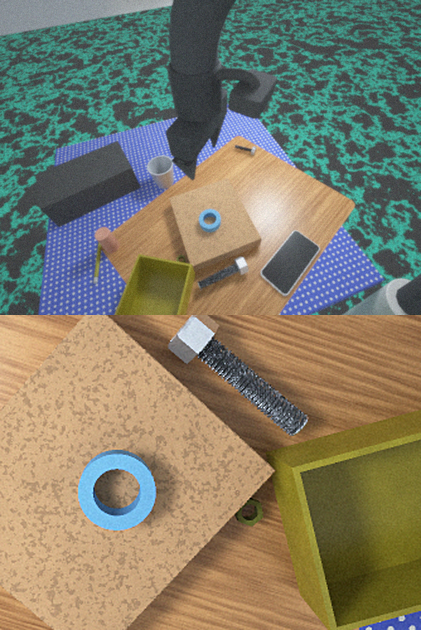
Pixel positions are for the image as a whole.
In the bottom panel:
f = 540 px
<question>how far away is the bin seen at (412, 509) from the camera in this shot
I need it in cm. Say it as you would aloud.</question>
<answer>forty-five centimetres</answer>
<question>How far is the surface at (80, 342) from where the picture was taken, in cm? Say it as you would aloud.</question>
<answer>thirty-five centimetres</answer>
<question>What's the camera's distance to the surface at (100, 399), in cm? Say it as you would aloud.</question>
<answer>thirty-six centimetres</answer>
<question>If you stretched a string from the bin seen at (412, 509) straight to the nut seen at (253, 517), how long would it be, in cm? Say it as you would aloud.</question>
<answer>thirteen centimetres</answer>
